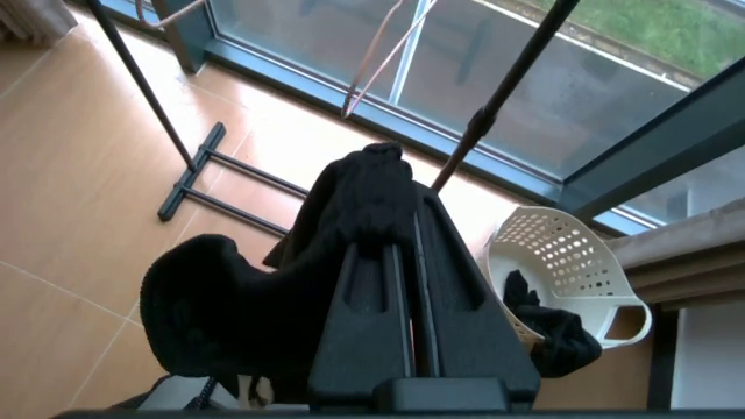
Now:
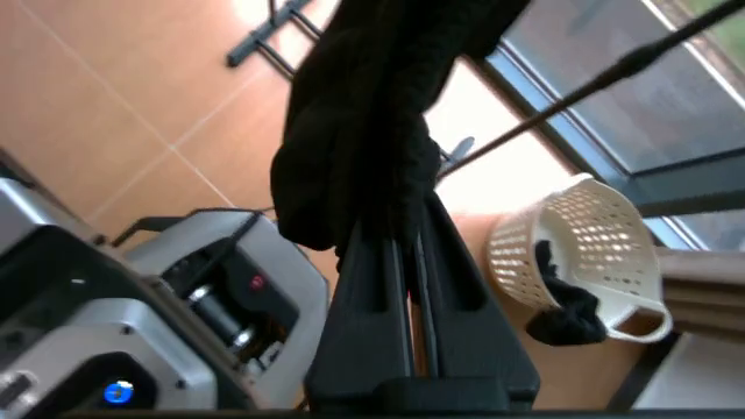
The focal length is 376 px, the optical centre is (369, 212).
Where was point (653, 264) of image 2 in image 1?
[613, 261]
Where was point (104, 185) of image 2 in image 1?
[64, 383]
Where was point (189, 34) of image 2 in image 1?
[117, 206]
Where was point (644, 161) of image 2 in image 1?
[569, 166]
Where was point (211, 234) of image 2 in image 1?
[183, 397]
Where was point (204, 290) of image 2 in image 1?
out of view
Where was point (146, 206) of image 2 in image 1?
[113, 390]
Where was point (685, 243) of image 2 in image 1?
[641, 225]
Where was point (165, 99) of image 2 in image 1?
[109, 274]
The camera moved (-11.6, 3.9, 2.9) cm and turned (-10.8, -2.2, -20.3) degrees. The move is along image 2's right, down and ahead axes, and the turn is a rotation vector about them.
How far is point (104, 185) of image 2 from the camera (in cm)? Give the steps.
In image 1: (64, 383)
Lens distortion: small
Corrected for the turn = (64, 383) rotated by (10.8, 2.2, 20.3) degrees = (72, 198)
Parallax in x = 72 - 104 = -32 px
Pixels from centre = 72 - 369 = -297 px
Depth = (focal length · move right - pixels from centre · move ahead) / parallax = (376 · (-11.6) - (-297) · 2.9) / (-32) = (-4361.6 - (-861.3)) / (-32) = -3500.3 / (-32) = 109.4 cm
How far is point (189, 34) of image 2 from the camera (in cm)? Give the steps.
In image 1: (117, 206)
Lens distortion: small
Corrected for the turn = (117, 206) rotated by (10.8, 2.2, 20.3) degrees = (157, 49)
Parallax in x = 157 - 189 = -32 px
Pixels from centre = 157 - 369 = -212 px
Depth = (focal length · move right - pixels from centre · move ahead) / parallax = (376 · (-11.6) - (-212) · 2.9) / (-32) = (-4361.6 - (-614.8)) / (-32) = -3746.8 / (-32) = 117.1 cm
